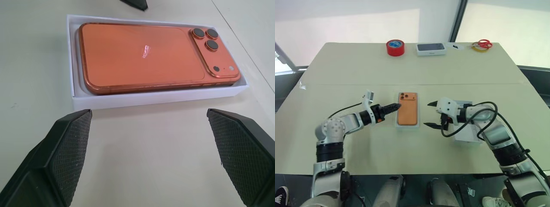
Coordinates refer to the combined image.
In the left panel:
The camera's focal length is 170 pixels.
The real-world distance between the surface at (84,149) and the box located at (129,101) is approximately 76mm.
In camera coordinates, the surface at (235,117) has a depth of 77mm.
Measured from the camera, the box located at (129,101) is 156mm away.
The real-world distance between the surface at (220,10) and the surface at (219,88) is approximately 203mm.
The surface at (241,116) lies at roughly 78mm from the camera.
